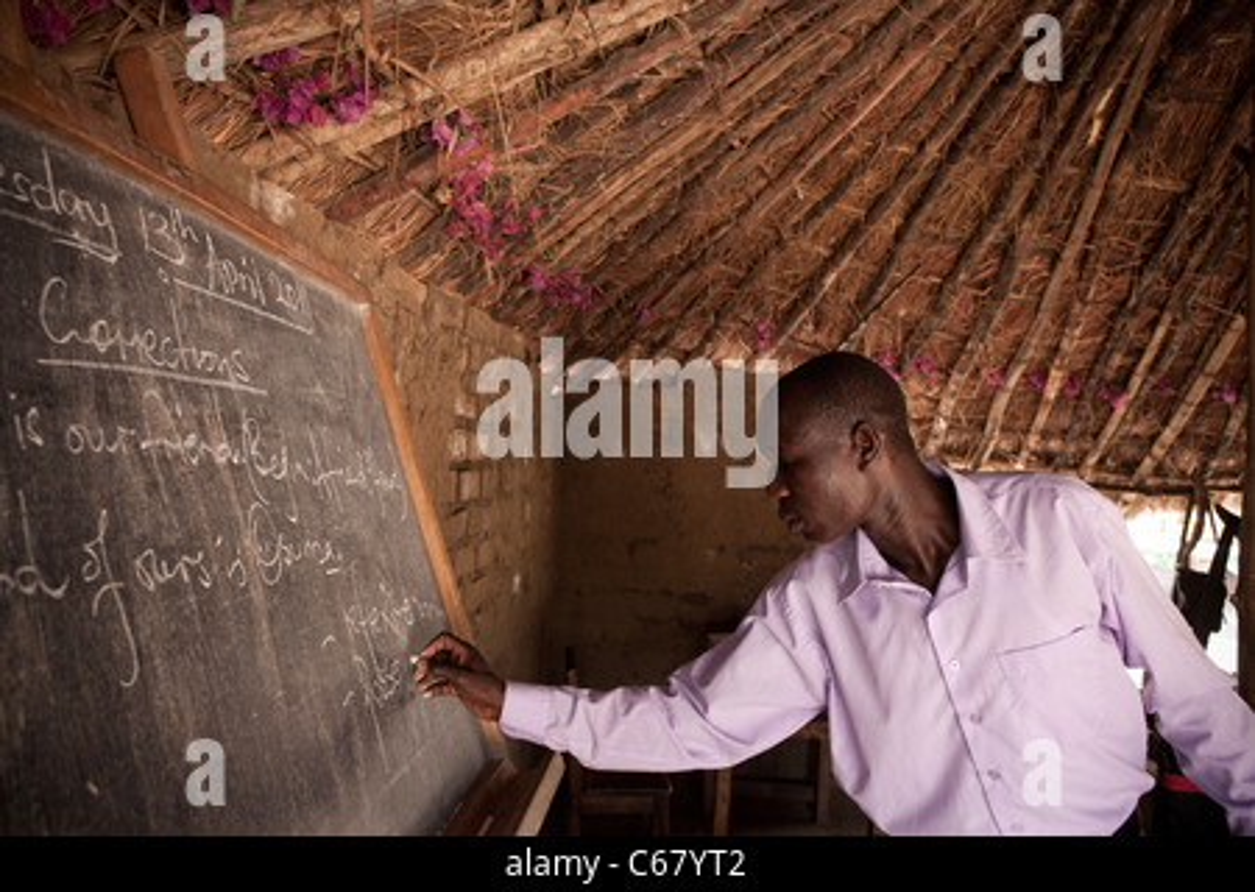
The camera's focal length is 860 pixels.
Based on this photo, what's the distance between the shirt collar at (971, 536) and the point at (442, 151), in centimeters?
Close to 106.3 cm.
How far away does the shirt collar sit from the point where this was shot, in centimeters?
Approximately 113.7 cm.
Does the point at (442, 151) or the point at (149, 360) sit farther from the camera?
The point at (442, 151) sits farther back.
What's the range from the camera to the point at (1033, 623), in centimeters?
Roughly 108.9 cm from the viewpoint.
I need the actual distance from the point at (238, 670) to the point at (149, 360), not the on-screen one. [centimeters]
Roughly 30.2 cm.
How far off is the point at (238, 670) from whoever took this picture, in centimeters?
Looks like 80.7 cm.
